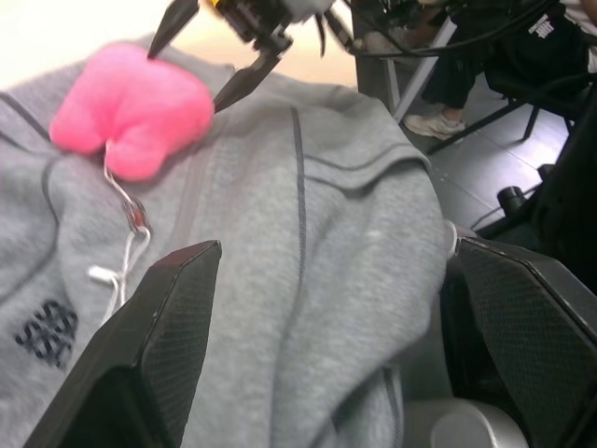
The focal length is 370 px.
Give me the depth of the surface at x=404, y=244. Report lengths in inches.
8.4 inches.
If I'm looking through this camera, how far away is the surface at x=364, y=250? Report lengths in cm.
21.1 centimetres.
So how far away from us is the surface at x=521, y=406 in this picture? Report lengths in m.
0.075 metres.
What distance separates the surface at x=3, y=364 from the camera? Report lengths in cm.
16.7 centimetres.
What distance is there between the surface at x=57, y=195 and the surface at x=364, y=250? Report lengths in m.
0.175 metres.
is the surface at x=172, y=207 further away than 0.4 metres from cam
Nope.
